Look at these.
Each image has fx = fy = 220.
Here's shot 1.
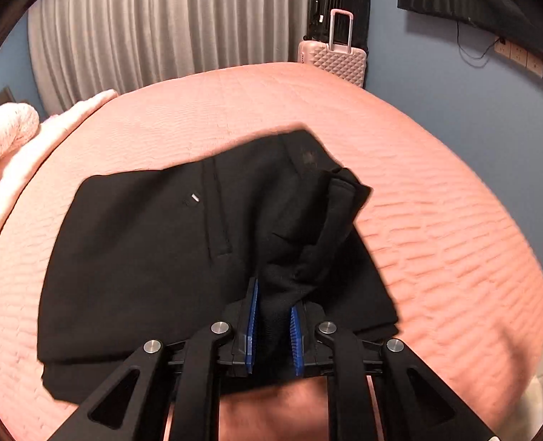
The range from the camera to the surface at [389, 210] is 24 cm.
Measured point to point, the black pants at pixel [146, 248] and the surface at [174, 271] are 4 cm apart.
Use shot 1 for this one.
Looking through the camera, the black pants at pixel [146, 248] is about 19 cm away.
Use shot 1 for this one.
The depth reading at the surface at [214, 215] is 20 cm.
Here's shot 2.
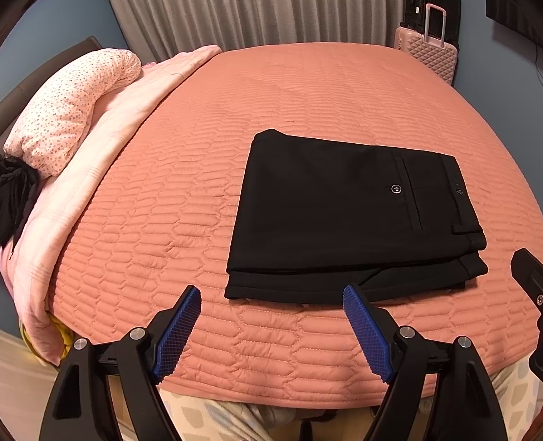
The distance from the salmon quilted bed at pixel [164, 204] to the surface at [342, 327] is 32 cm.
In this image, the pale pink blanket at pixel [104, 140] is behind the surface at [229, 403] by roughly 31 cm.
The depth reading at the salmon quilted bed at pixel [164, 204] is 34 cm.
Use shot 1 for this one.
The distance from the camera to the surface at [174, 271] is 17 cm.
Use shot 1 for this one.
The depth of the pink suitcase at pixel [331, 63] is 112 cm.
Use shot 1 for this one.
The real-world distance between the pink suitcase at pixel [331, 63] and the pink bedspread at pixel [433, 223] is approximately 133 cm.
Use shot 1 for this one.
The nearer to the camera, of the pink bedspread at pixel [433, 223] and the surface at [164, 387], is the surface at [164, 387].
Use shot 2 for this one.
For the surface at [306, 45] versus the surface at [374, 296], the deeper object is the surface at [306, 45].
